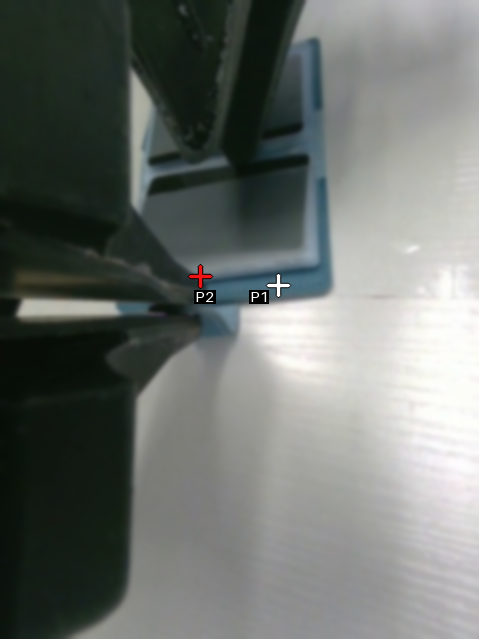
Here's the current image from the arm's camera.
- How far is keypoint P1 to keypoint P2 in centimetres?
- ~3.8 centimeters
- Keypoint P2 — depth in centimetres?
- ~18.3 centimeters
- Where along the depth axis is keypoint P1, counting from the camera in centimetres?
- ~16.8 centimeters
